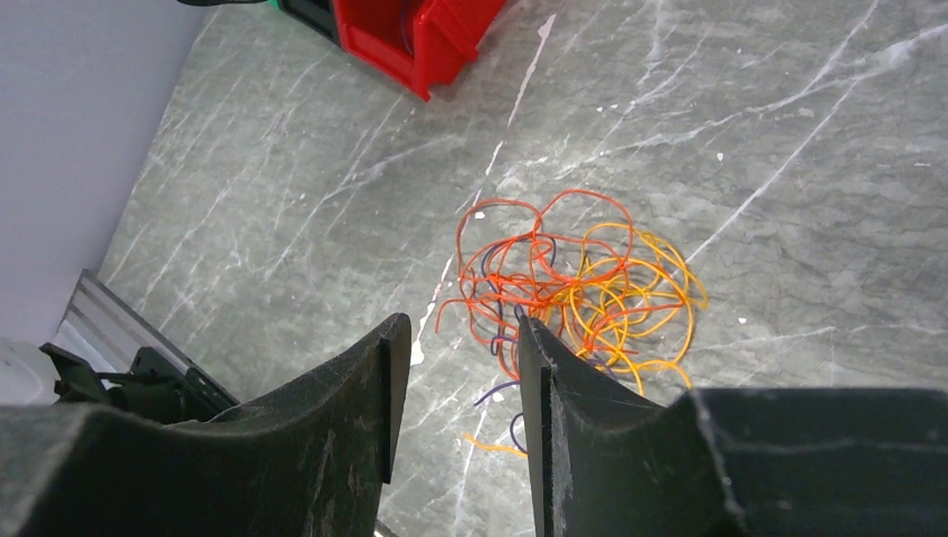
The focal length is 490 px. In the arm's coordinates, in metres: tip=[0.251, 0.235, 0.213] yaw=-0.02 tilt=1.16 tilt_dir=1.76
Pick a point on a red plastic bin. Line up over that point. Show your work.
Red plastic bin: at (443, 36)
Where the gripper would land: (609, 357)
Gap right in the picture ~ -0.105 m
Gap up in the picture ~ 0.253 m
Picture right, in the arm's axes = (cos(yaw), sin(yaw)) = (cos(-0.02), sin(-0.02)) = (1.000, -0.020)
Picture up, in the arm's axes = (-sin(yaw), cos(yaw)) = (0.020, 1.000)
Move = gap right * picture right + gap up * picture up = -0.105 * (1.000, -0.020) + 0.253 * (0.020, 1.000) = (-0.100, 0.255) m
Target = tip + move = (0.251, 0.235) + (-0.100, 0.255) = (0.151, 0.490) m
Distance to move = sqrt((-0.100)**2 + 0.255**2) = 0.274 m
Already lined up (within 0.02 m)? 0.274 >= 0.02, so no
